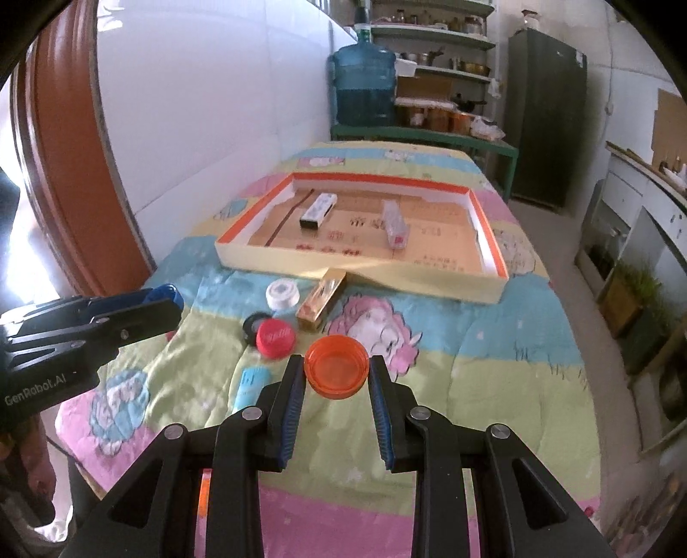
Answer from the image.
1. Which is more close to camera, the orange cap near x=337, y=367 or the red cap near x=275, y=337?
Pretty sure it's the orange cap.
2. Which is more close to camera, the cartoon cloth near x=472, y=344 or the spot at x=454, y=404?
Pretty sure it's the spot at x=454, y=404.
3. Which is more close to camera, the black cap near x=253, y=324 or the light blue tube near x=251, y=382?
Pretty sure it's the light blue tube.
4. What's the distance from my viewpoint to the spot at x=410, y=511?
The depth is 11.1 cm.
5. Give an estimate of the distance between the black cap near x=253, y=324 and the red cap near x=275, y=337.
roughly 2.8 cm
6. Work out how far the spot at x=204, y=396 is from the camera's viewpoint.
17.1 cm, roughly.
